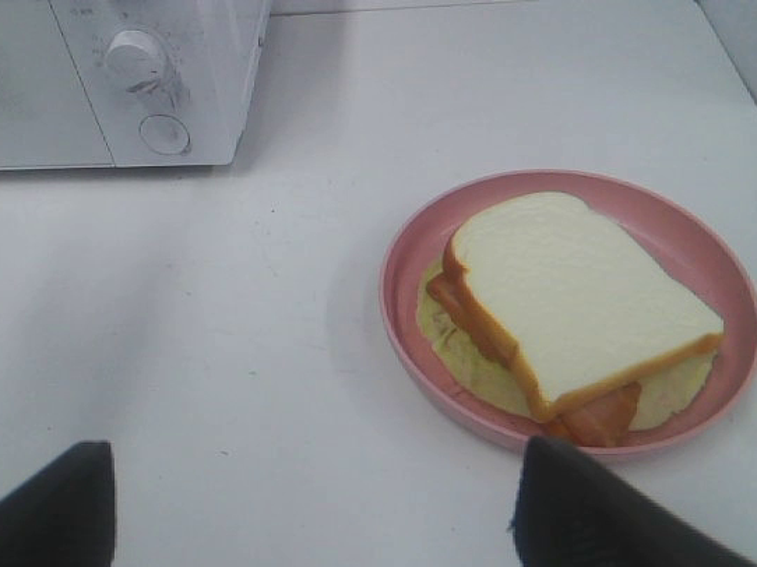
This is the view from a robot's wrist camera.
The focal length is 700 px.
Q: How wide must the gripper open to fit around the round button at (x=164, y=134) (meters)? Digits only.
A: 0.036
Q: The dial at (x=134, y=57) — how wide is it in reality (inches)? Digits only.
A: 1.5
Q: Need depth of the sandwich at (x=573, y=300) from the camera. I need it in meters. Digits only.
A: 0.374
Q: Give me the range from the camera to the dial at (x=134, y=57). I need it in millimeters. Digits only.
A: 444
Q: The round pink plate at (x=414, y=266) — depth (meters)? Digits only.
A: 0.447
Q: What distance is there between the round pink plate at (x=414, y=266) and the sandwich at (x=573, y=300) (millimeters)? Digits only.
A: 107
